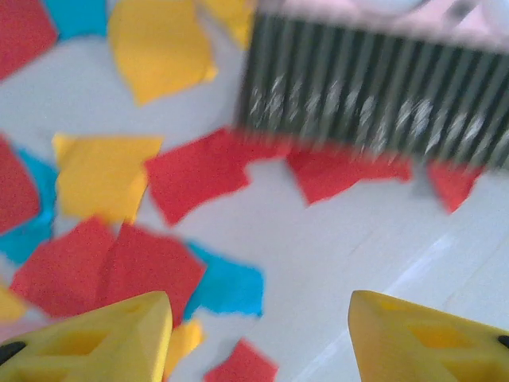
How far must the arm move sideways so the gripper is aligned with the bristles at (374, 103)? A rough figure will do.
Probably 2 in right.
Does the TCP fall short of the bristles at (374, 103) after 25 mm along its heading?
yep
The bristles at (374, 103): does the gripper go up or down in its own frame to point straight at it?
It's up in the gripper's frame.
